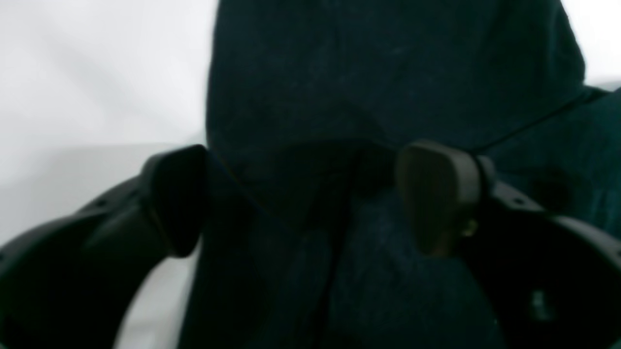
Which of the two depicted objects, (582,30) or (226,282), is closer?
(226,282)

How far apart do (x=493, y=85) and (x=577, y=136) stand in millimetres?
51

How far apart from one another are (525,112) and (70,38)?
217 millimetres

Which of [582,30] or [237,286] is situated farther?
[582,30]

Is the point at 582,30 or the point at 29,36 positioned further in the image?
the point at 582,30

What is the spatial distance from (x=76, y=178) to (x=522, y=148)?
0.21 meters

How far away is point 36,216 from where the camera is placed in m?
0.11

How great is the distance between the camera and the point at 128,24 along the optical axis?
0.385ft

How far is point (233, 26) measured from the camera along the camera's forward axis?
0.12m

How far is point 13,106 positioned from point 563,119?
0.26 meters

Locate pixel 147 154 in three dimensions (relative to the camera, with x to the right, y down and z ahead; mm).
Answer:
(-77, -10, 120)

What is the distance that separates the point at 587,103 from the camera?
132 mm

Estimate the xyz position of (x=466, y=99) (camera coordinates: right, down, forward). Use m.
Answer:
(0.075, -0.039, 0.131)

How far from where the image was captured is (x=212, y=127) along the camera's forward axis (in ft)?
0.36

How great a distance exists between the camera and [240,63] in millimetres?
110

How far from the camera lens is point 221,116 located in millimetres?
108

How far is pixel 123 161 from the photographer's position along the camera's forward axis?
0.389 feet

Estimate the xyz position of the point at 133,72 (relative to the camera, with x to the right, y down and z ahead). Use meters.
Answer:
(-0.082, -0.047, 0.118)

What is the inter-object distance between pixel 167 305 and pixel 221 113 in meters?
0.09

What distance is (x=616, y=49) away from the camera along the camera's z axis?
157 millimetres

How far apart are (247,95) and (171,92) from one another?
0.04m
